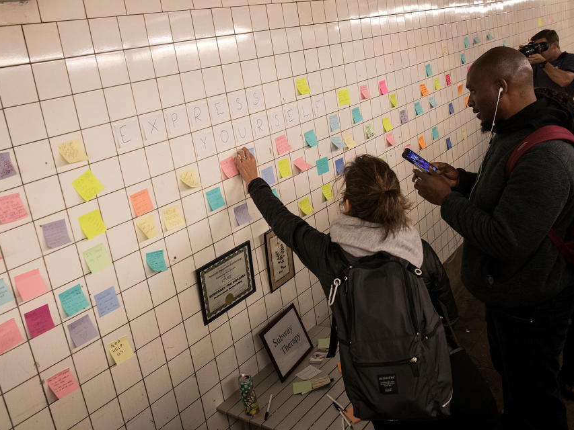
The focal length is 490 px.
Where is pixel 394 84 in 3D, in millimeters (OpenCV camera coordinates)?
(749, -905, 3412)

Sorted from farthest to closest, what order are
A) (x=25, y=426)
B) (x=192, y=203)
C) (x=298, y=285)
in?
(x=298, y=285)
(x=192, y=203)
(x=25, y=426)

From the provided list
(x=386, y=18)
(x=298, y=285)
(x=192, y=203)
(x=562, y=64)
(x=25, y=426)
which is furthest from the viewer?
(x=562, y=64)

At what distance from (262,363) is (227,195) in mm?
946

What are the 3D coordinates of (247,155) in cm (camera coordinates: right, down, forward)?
(-18, -28, 231)

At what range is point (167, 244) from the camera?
204 cm

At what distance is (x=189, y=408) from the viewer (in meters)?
2.21

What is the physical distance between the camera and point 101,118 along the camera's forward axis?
1.77 m

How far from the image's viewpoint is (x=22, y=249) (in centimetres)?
160

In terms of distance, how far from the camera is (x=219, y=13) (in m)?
2.18

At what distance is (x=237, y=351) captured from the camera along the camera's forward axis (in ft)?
8.00

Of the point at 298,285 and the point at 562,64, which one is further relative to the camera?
the point at 562,64

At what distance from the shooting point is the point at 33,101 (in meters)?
1.59

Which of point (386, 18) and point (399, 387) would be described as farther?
point (386, 18)

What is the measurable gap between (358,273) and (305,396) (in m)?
0.91

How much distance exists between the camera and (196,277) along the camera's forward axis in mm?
2181

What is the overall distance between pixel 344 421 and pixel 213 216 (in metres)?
1.09

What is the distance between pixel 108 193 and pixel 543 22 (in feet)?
20.5

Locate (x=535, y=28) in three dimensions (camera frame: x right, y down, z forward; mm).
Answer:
(3009, -2256, 5890)

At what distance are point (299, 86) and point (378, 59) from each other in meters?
0.90

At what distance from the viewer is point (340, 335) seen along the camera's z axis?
184cm

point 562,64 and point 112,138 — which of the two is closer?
point 112,138

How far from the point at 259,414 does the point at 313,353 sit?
20.9 inches
